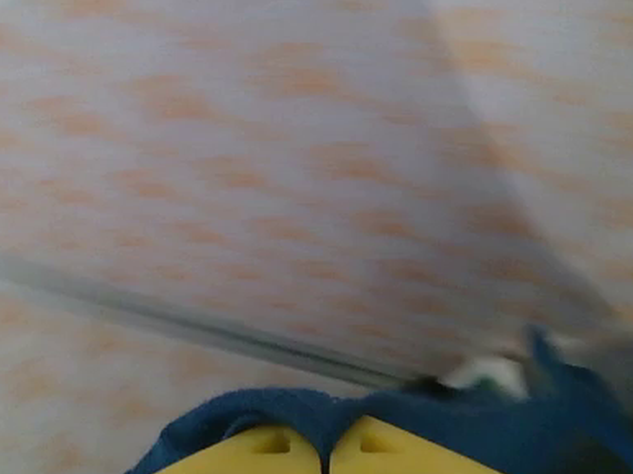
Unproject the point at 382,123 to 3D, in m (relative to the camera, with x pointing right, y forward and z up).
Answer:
(0.039, 0.375, 0.067)

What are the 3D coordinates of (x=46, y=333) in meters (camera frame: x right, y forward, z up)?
(-0.336, 0.810, -0.120)

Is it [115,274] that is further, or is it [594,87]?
[115,274]

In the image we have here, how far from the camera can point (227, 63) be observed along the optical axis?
1.145 feet

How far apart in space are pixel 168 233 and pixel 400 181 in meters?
0.266

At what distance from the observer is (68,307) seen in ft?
2.705

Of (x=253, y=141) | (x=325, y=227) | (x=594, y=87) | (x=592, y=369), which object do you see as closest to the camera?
(x=594, y=87)

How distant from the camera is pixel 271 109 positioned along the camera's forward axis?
1.255 feet

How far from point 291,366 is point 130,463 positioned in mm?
238

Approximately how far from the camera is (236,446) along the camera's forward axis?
8.0 centimetres

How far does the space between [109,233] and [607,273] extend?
45.8 cm

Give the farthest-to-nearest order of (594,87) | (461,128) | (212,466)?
(461,128)
(594,87)
(212,466)

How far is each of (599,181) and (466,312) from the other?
294mm

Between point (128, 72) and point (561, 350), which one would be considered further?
point (561, 350)

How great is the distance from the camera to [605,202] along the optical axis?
16.05 inches

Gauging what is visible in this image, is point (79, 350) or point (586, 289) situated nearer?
point (586, 289)

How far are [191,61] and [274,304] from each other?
440mm

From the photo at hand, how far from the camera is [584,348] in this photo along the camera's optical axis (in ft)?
2.123

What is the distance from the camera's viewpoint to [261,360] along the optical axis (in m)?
0.893

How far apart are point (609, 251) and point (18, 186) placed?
0.497 metres

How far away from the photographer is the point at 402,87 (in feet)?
1.116

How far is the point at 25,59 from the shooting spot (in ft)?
1.257

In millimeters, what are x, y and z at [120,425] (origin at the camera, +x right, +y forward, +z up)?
(-242, 808, -232)
